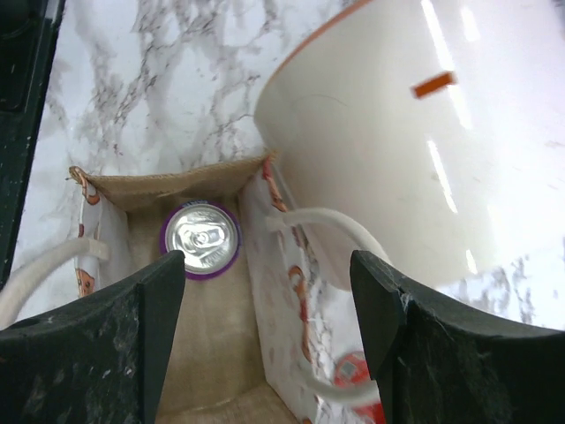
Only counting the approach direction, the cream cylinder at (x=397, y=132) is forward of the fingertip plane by 7.7 cm.
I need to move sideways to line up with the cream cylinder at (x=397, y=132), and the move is 7.2 cm right.
